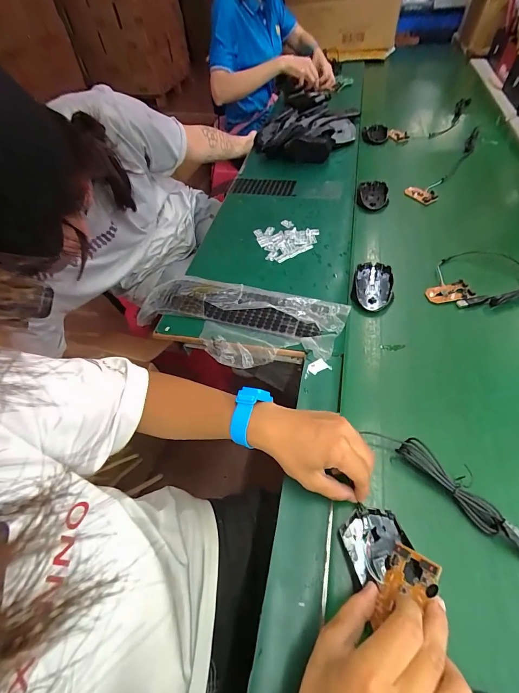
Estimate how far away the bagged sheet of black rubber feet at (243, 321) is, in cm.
51.9
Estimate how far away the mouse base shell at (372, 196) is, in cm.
71.6
